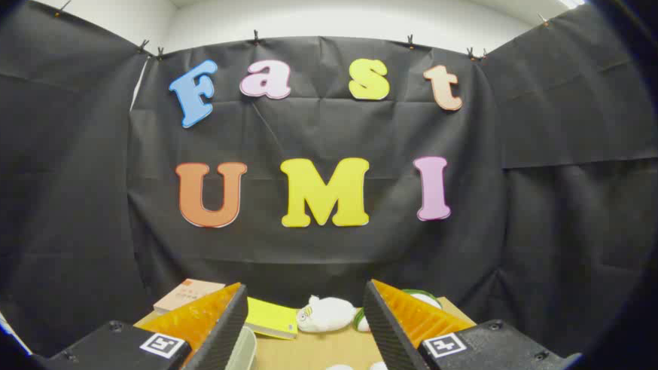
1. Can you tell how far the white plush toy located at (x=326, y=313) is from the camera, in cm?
59.6 centimetres
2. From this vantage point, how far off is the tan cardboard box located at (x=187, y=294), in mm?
576 millimetres
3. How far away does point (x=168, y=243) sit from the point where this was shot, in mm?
802 millimetres
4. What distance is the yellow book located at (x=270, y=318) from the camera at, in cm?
58.8 centimetres
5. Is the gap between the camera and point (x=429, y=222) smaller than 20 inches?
no
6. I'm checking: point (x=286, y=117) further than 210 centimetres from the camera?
no
